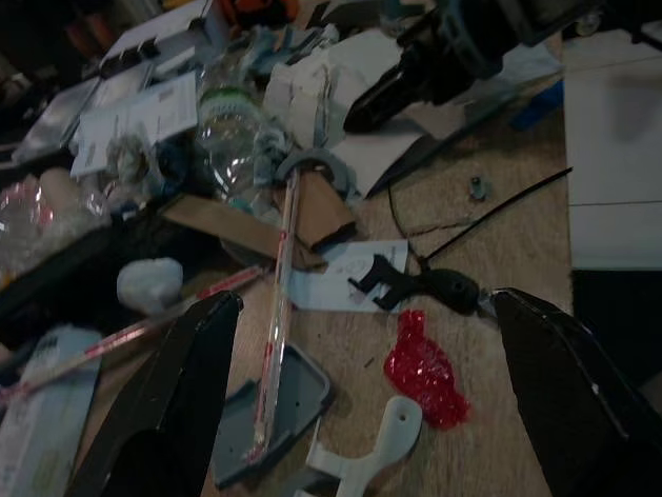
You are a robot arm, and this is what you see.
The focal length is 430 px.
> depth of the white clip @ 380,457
Looks like 7.8 in.
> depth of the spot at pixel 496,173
Looks like 11.6 in.
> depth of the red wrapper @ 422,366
Looks like 9.0 in.
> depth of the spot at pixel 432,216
Looks like 11.5 in.
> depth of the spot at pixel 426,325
Looks like 9.7 in.
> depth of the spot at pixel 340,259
Looks like 11.6 in.
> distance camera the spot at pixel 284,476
8.7 in, roughly.
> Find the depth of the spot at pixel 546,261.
Somewhere near 9.6 in.
